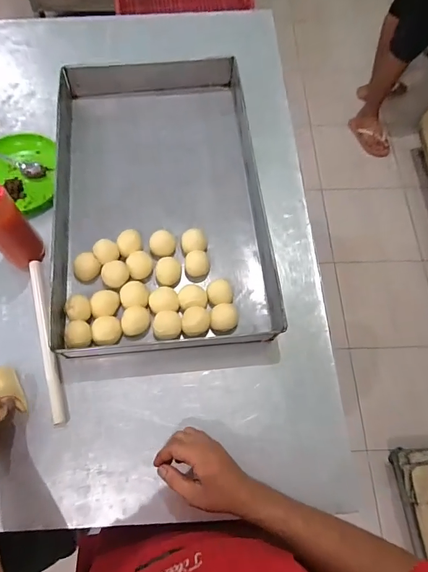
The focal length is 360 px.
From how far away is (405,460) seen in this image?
3.947ft

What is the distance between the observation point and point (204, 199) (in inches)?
27.67

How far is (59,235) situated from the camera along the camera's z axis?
0.62 m

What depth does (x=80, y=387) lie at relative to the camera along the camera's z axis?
540mm

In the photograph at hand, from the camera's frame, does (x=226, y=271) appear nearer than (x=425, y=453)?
Yes

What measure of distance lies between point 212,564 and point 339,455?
0.862 feet

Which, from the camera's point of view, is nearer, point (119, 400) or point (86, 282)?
point (119, 400)

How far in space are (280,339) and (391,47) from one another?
63.69 inches

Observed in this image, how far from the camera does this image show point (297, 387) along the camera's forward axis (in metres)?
0.57

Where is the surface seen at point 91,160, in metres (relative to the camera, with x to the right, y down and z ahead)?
(-0.240, -0.239, 0.716)

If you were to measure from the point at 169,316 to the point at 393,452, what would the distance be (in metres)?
1.11

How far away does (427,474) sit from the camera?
117.0 centimetres

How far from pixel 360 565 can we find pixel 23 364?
0.53 m

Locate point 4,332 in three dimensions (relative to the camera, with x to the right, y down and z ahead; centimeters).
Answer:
(-35.3, 7.9, 57.7)

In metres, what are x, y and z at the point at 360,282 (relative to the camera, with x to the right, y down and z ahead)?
(0.621, -0.002, 1.599)

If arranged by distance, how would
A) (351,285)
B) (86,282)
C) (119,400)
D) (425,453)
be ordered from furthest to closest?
(351,285)
(425,453)
(86,282)
(119,400)

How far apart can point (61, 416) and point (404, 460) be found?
46.24 inches

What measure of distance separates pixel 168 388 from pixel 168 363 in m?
0.04

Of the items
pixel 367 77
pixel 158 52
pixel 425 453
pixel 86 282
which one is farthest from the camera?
pixel 367 77

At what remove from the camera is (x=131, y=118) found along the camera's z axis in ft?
2.47

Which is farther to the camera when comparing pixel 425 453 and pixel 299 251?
pixel 425 453

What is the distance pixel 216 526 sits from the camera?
490 millimetres

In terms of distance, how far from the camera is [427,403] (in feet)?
4.57
